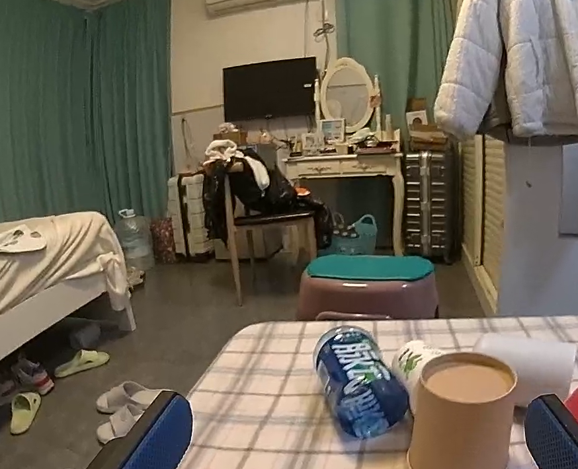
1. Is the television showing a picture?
No, its screen is dark.
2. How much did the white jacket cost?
Can't tell from the photo.
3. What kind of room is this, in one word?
Bedroom
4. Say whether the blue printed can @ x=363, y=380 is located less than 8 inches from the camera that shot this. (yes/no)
no
